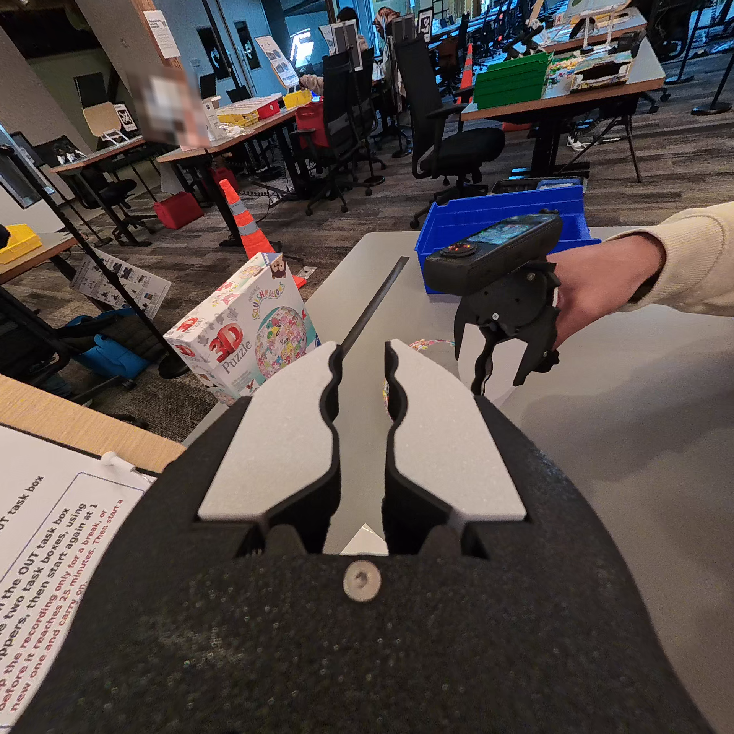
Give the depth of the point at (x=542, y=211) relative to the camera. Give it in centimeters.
~58.2 centimeters
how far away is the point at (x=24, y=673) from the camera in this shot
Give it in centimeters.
~17.1 centimeters
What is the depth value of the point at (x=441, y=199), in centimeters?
~237.7 centimeters
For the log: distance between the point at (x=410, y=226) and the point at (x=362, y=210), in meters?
~0.704 meters
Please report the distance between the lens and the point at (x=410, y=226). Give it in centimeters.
~238.1 centimeters
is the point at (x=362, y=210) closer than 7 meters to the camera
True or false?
true
